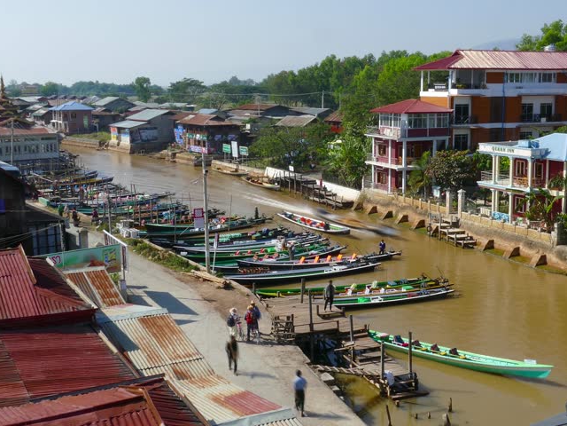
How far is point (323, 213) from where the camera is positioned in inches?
1653

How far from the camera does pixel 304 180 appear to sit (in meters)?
48.1

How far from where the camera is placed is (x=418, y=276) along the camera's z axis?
95.3 ft

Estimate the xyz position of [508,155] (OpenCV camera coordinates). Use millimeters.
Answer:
(9945, -2532, 33213)

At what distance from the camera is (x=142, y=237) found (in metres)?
34.4

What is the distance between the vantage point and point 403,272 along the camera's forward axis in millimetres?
29703

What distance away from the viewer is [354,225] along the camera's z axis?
38.0 metres

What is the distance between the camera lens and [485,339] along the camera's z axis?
22058 millimetres

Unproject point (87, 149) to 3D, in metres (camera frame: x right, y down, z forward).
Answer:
(-20.33, -6.57, 79.38)

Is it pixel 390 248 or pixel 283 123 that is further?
pixel 283 123

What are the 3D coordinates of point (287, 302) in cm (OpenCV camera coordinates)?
(12, 266, 2262)

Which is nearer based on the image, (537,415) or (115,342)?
(115,342)

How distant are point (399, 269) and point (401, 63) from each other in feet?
153

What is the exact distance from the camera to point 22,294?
44.8ft

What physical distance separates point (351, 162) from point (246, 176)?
12.2 meters

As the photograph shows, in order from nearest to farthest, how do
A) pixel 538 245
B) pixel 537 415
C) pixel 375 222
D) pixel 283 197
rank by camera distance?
pixel 537 415 < pixel 538 245 < pixel 375 222 < pixel 283 197

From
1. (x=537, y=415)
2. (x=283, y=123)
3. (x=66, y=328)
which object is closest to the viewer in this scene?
(x=66, y=328)

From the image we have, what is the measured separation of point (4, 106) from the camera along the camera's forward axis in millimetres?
66322

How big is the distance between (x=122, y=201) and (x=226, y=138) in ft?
74.0

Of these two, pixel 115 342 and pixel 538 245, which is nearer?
pixel 115 342

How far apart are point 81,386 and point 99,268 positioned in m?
8.90

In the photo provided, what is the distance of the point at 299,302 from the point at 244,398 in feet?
35.6

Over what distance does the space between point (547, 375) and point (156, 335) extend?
9.88 metres
